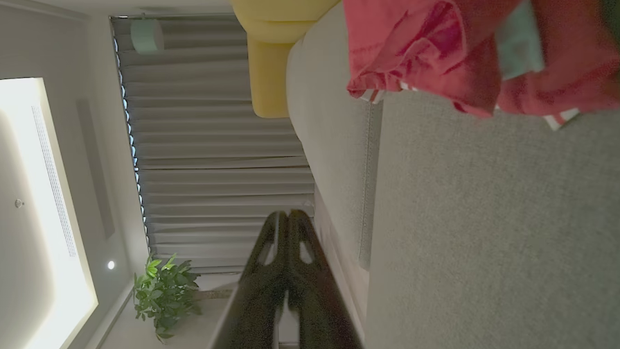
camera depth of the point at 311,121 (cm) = 109
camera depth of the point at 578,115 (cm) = 14
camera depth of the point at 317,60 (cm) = 97
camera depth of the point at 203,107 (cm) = 358
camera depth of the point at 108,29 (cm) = 327
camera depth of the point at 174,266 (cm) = 347
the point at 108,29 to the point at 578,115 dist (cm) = 402
